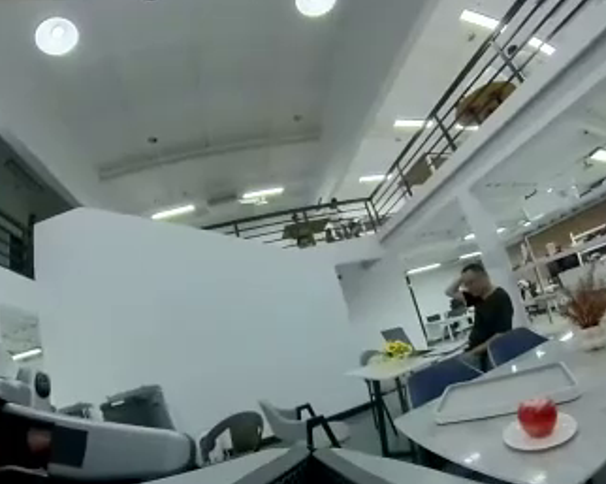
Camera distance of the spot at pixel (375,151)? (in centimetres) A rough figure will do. around 633 cm
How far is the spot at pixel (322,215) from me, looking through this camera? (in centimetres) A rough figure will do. around 591 cm
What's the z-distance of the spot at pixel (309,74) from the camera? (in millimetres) around 5201 mm
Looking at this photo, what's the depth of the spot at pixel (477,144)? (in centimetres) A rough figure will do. around 313 cm
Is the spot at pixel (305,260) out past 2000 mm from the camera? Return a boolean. true
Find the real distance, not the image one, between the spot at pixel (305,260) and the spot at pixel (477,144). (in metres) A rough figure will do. around 2.57 m
